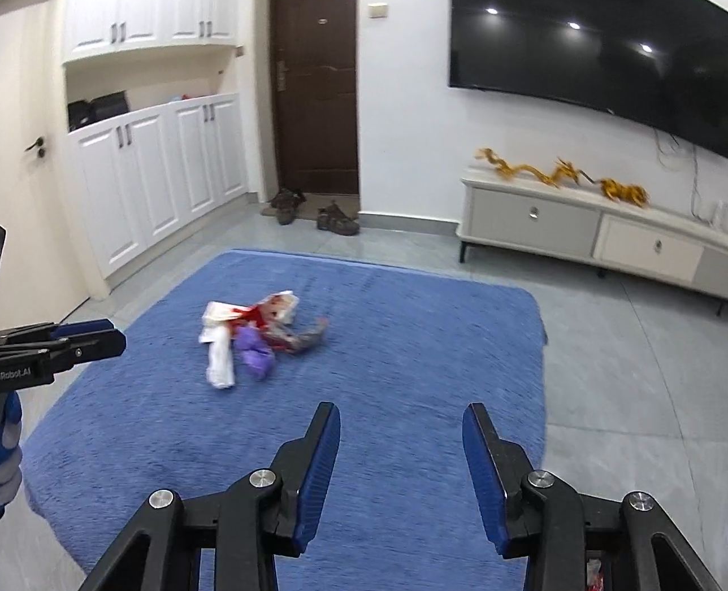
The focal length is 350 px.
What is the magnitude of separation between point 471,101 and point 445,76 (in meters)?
0.185

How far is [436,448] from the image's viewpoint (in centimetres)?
29.6

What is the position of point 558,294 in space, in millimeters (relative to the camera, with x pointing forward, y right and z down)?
(1347, 840, -19)

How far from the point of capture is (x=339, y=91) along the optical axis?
2.257 metres

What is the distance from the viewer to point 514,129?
1451 mm

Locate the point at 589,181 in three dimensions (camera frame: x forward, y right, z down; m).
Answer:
(1.353, 1.057, -0.575)

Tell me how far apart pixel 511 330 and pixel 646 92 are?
5.263ft

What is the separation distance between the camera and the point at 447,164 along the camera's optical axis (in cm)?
168.8

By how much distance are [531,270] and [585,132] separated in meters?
0.767

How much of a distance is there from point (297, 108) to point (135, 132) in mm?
1302

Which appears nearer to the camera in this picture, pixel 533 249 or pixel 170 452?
pixel 170 452

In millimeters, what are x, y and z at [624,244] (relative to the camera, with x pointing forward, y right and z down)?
(1245, 1161, -258)

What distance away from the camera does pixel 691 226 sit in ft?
3.626

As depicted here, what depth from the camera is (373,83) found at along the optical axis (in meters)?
1.603

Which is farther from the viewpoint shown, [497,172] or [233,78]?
[233,78]

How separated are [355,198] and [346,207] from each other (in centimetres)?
23.4

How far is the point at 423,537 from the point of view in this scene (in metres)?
0.223

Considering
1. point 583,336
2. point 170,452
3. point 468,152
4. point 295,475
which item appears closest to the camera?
point 295,475

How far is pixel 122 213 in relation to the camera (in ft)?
5.341

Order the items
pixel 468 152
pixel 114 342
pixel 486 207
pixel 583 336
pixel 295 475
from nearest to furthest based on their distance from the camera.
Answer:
pixel 295 475, pixel 114 342, pixel 583 336, pixel 486 207, pixel 468 152

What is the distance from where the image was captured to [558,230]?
1354 mm

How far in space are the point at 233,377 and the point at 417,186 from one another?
1.656 meters
